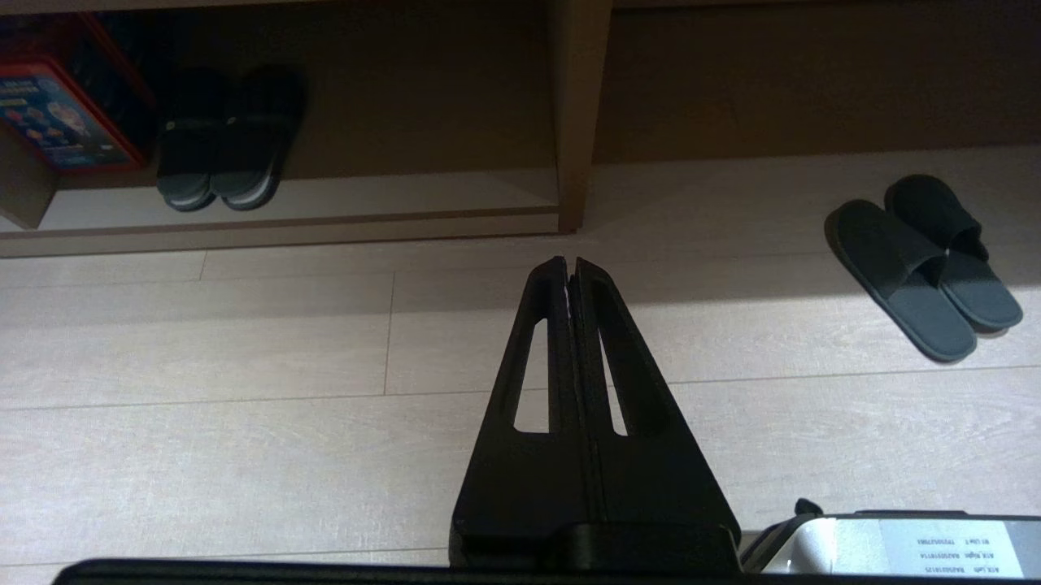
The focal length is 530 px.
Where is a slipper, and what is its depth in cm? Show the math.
Location: (887, 254)
Edges: (845, 204), (974, 349)
Apparent size = √((974 - 845)² + (349 - 204)²) = 194 px
True size ≈ 26.9 cm
Depth = focal length · true size / apparent size = 530 · 26.9 / 194 = 73.5 cm
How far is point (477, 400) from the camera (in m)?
0.735
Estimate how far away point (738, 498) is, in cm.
67.2
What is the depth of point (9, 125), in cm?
73.7
